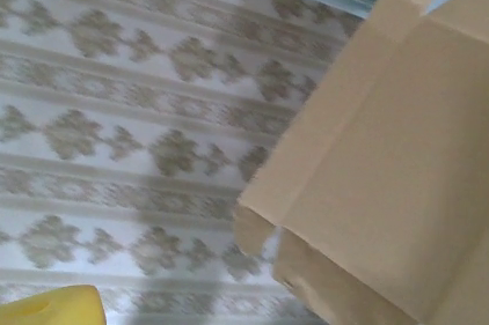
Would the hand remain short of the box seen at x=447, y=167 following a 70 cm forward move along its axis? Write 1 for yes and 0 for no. 0
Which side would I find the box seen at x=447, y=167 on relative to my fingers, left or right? Right
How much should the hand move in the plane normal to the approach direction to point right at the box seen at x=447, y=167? Right by 14.2 cm and down by 13.4 cm
